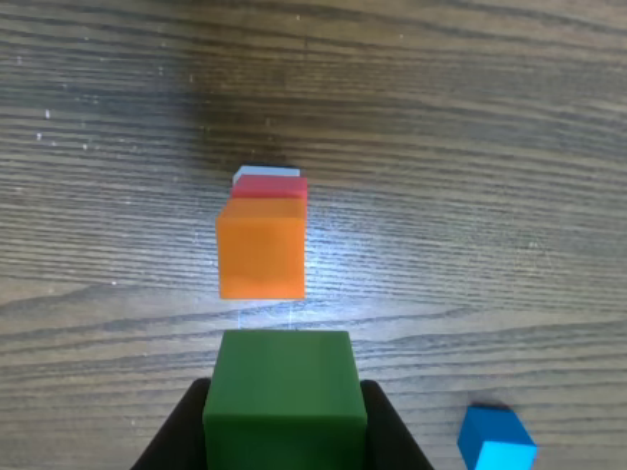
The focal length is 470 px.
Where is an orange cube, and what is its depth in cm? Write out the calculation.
Location: (263, 255)
Endpoints: (261, 198), (261, 298)
Span in the image = 298 − 198 = 100 px
Actual span ≈ 3.2 cm
Distance from the camera = focal length × actual span / span in the image = 470 × 3.2 / 100 = 15.0 cm
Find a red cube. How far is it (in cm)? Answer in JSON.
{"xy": [273, 188], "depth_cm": 16.5}
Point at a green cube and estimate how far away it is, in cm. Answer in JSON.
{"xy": [284, 376], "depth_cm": 8.5}
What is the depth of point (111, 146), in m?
0.21
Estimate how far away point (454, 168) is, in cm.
20.3
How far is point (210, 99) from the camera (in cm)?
19.8
